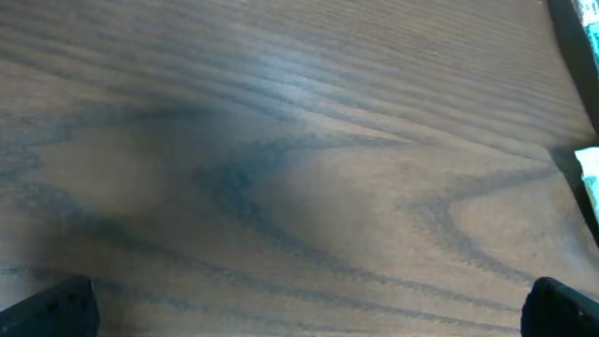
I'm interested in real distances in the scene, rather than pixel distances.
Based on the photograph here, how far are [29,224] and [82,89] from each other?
2.37 inches

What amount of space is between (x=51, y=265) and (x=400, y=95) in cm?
18.7

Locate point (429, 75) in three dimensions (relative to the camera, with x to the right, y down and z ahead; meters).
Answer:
(0.077, -0.055, 0.262)

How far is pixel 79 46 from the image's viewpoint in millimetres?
199

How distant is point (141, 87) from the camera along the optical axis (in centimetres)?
20.4

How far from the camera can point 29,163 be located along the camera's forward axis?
0.18 m

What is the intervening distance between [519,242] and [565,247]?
3.4 centimetres

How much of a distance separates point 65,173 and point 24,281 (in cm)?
4.3

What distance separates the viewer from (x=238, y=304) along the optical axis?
0.636 feet

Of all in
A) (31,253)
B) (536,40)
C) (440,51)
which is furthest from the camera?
(536,40)

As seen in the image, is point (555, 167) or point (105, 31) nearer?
point (105, 31)

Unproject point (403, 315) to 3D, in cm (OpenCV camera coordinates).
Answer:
(5.0, 7.0, 21.7)

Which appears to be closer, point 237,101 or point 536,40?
point 237,101

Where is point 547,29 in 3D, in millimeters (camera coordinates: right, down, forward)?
(177, -99, 310)

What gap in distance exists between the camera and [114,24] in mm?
207

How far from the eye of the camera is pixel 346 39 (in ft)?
0.82

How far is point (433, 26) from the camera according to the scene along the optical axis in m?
0.27

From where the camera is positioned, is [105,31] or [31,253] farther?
[105,31]

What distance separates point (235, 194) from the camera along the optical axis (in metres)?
0.21

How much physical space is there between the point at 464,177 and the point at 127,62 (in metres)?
0.18

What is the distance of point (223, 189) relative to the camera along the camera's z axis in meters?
0.20

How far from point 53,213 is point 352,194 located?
13.2cm

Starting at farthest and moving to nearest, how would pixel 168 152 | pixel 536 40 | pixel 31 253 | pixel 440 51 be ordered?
pixel 536 40, pixel 440 51, pixel 168 152, pixel 31 253
